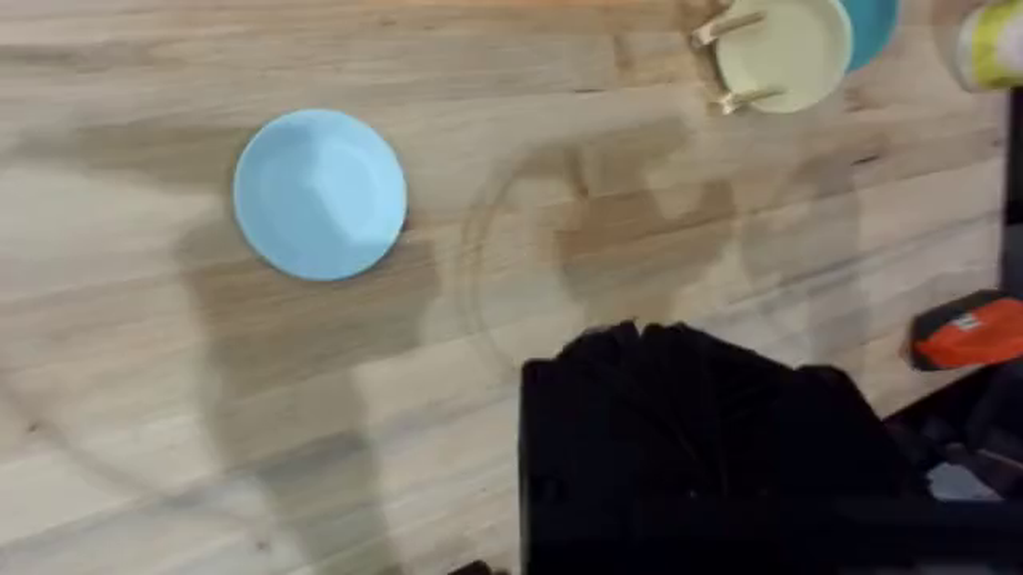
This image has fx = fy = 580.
What's the minimum gripper opening that fits around the pale sky-blue plate near (x=320, y=194)? Use a full sentence.
Answer:
The width of the pale sky-blue plate near (x=320, y=194) is 11.5 centimetres.
Which object lies further away from the lens, the pale sky-blue plate near (x=320, y=194) or the cream-yellow plate near (x=782, y=51)? Use a full sentence.
Answer:
Of the pale sky-blue plate near (x=320, y=194) and the cream-yellow plate near (x=782, y=51), the one with the larger depth is the cream-yellow plate.
From the pale sky-blue plate near (x=320, y=194), how far is the cream-yellow plate near (x=782, y=51)? Use a full sentence.
Answer:
The distance separating the pale sky-blue plate near (x=320, y=194) and the cream-yellow plate near (x=782, y=51) is roughly 40.7 centimetres.
